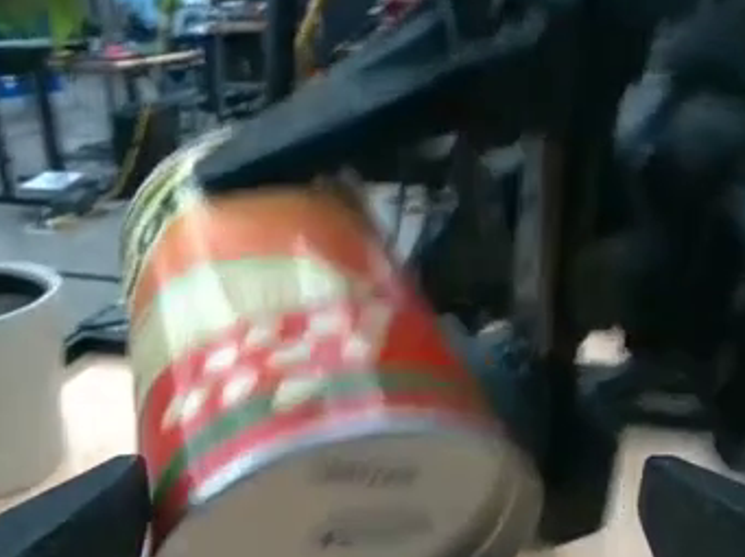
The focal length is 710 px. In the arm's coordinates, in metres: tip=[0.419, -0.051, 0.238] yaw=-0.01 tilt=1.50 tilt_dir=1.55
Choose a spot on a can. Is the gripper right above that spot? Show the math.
Can: at (344, 479)
Going straight down, the gripper lands at: (399, 486)
Offset right in the picture ≈ -0.009 m
Offset up in the picture ≈ -0.004 m
Picture right, in the arm's axes = (cos(yaw), sin(yaw)) = (cos(-0.01), sin(-0.01)) = (1.000, -0.010)
Picture up, in the arm's axes = (-sin(yaw), cos(yaw)) = (0.010, 1.000)
Move = offset right × picture right + offset up × picture up = -0.009 × (1.000, -0.010) + (-0.004) × (0.010, 1.000) = (-0.009, -0.004) m
Target = tip + move = (0.419, -0.051) + (-0.009, -0.004) = (0.410, -0.055) m
Length of the move = √((-0.009)² + (-0.004)²) = 0.010 m
Lined up (within 0.02 m)? 0.010 < 0.02, so yes
